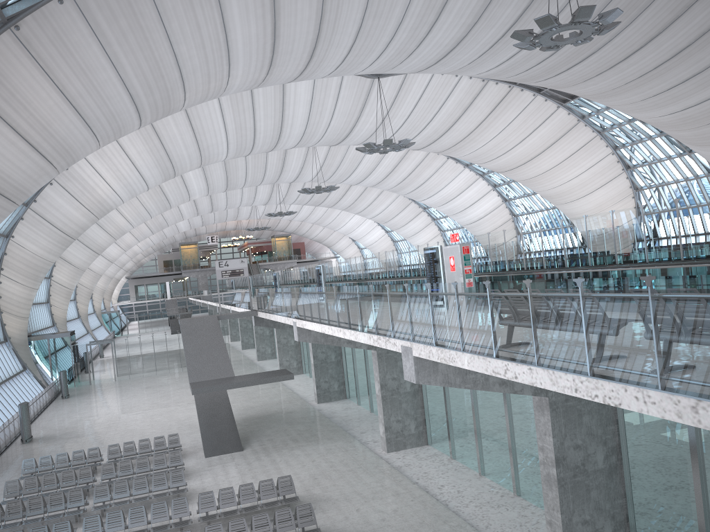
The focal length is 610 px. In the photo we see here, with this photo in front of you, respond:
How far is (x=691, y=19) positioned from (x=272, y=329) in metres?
35.5

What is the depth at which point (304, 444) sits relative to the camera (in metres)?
23.4

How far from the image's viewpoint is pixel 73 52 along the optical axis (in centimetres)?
2119

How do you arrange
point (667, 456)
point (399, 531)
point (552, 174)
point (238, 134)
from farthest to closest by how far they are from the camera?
1. point (552, 174)
2. point (238, 134)
3. point (399, 531)
4. point (667, 456)

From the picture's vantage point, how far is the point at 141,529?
16.7 meters

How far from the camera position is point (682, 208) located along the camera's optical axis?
12794 millimetres

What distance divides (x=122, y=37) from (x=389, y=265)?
14.8m

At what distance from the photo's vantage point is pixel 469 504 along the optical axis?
16.3 meters

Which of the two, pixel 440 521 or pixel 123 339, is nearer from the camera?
pixel 440 521

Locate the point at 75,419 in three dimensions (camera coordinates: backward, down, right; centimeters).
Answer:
(-3305, 825, -1500)

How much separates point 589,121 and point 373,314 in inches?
1605

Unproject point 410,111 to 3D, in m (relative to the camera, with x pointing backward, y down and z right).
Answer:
(-45.58, -11.49, 4.14)

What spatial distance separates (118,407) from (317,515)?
22666mm

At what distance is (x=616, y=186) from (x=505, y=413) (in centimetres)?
4109

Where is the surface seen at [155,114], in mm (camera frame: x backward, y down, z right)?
(-27379, -6746, -8876)

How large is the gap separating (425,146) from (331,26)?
2669cm

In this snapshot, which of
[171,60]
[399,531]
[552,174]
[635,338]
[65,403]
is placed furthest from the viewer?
[552,174]

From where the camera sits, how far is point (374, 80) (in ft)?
137

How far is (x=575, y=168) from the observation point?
51.5 m

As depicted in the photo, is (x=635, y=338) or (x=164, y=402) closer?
(x=635, y=338)

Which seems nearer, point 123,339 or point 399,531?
point 399,531

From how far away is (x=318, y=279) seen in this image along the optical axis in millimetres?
31235

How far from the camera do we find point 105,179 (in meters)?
39.8
